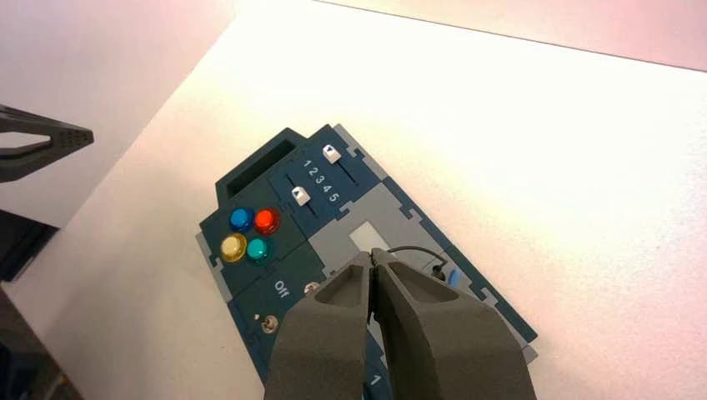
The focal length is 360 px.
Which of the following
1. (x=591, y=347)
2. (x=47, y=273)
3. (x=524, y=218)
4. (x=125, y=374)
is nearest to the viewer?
(x=591, y=347)

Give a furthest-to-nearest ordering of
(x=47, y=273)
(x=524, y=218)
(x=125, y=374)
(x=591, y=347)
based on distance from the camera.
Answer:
(x=47, y=273) > (x=125, y=374) > (x=524, y=218) > (x=591, y=347)

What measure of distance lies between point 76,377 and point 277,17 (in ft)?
2.25

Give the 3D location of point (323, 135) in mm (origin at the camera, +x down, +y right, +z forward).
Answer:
(-75, -34, 424)

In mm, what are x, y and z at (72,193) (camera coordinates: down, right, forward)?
(-8, -486, 613)

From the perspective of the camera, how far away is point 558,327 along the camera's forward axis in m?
0.35

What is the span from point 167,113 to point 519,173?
61.7 cm

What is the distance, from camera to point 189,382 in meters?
0.44

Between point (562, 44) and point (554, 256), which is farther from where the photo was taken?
point (562, 44)

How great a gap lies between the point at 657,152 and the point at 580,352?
233mm

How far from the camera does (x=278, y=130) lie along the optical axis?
56.7 cm

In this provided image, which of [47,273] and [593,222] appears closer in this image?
[593,222]

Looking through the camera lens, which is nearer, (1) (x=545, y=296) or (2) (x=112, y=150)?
(1) (x=545, y=296)

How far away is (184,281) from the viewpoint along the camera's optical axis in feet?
1.65

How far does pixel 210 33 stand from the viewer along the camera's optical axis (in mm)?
705

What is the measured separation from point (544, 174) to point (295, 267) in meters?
0.30

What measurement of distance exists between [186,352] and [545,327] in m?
0.43

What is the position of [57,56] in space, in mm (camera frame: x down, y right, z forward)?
(-212, -437, 523)

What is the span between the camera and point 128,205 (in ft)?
1.97

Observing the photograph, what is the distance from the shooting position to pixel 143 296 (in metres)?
0.51

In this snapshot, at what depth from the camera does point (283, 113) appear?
22.79 inches

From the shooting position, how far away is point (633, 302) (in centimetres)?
33.6

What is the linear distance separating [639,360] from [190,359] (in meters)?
0.49
